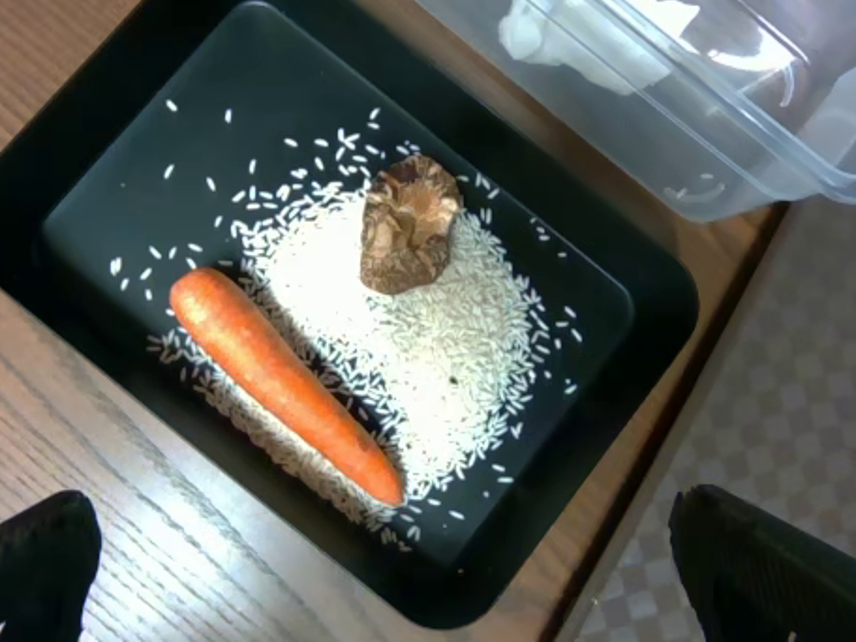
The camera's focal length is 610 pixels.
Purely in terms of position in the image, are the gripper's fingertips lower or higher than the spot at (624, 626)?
higher
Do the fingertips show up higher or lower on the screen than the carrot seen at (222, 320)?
lower
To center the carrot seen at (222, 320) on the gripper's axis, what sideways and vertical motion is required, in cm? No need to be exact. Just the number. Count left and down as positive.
[7, 4]
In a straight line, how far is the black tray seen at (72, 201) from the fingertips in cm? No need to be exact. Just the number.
25
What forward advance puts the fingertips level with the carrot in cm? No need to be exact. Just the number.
15
